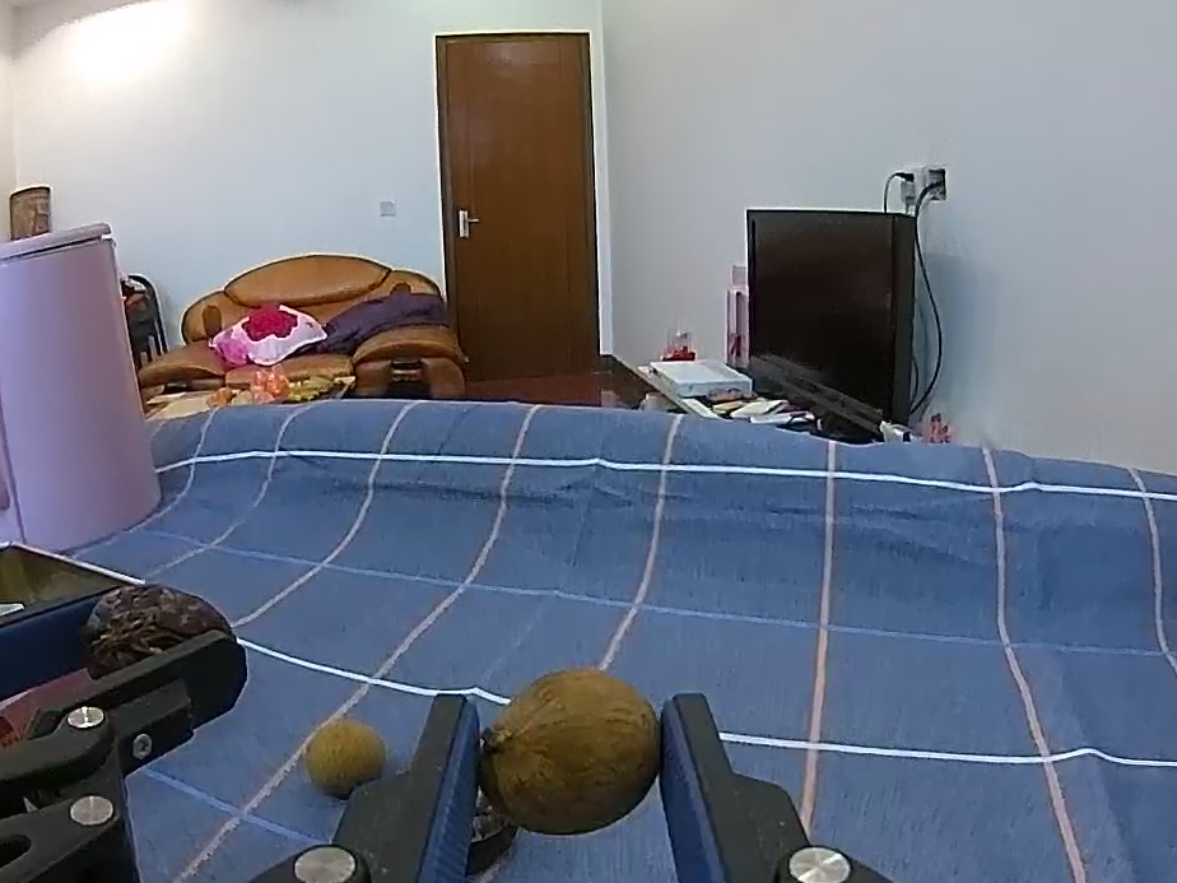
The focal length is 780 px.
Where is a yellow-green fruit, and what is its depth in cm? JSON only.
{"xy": [570, 754], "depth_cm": 11.2}
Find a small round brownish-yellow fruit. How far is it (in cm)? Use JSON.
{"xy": [344, 754], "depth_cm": 24.7}
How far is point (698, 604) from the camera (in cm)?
36.8
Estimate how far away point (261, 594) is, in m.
0.393
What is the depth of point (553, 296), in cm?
444.6
